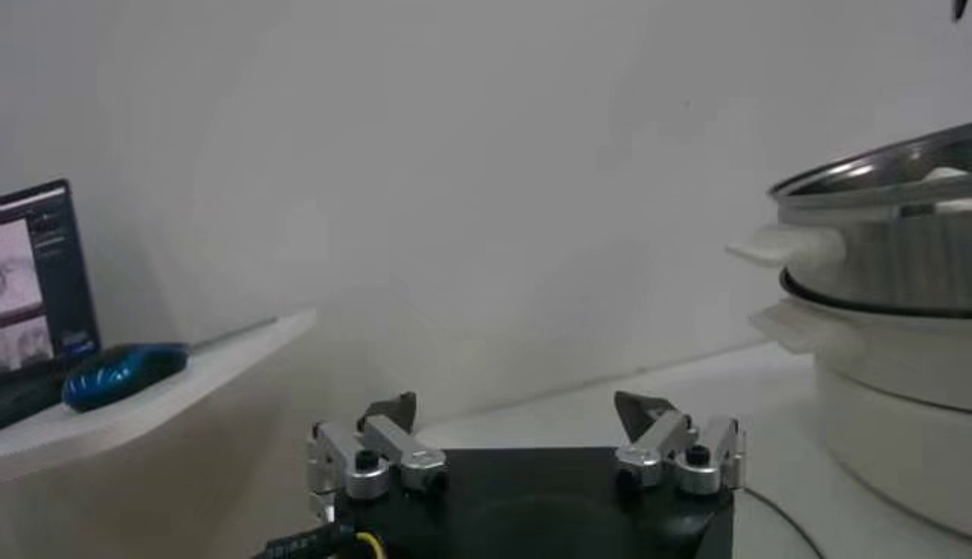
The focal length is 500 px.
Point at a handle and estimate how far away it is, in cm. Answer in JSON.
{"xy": [784, 245], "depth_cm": 32.0}
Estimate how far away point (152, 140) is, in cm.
66.7
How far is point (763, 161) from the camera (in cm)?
61.5
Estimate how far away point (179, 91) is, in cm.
65.3
